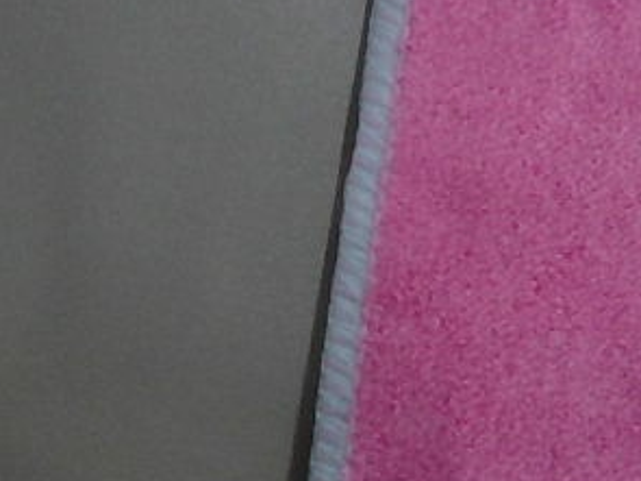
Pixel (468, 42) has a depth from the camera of twenty centimetres.
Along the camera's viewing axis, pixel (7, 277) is seventeen centimetres out.
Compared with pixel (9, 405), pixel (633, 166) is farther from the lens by four centimetres.
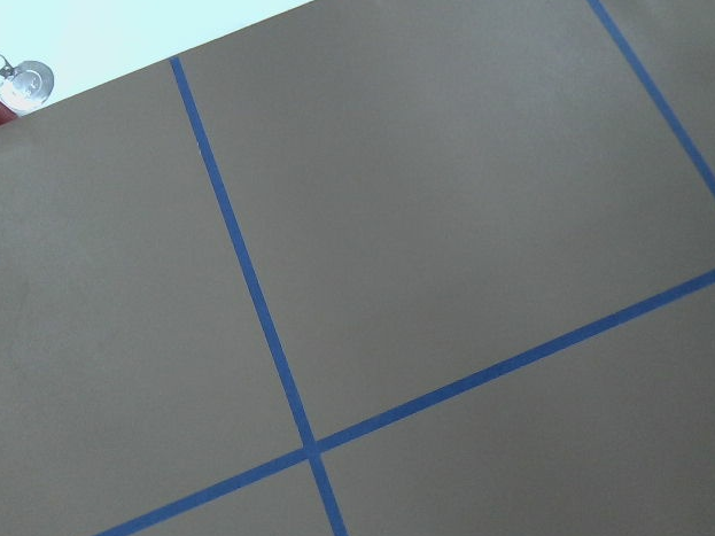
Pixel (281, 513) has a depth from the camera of forty-one centimetres.
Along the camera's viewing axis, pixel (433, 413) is forty-three centimetres out.
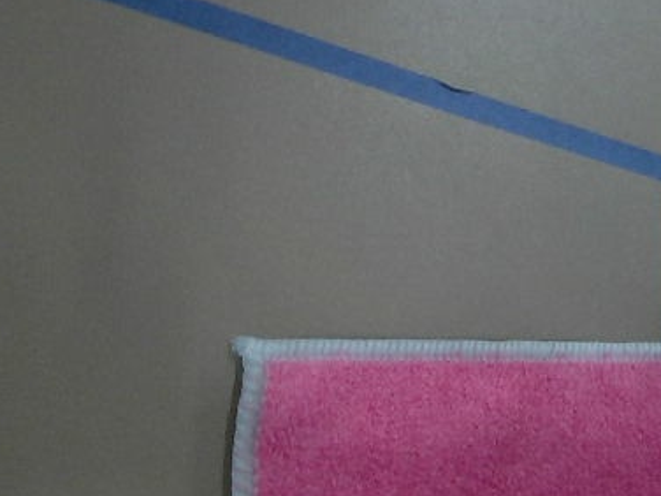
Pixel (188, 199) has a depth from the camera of twenty-four centimetres.
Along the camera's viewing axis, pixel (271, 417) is twenty-three centimetres out.
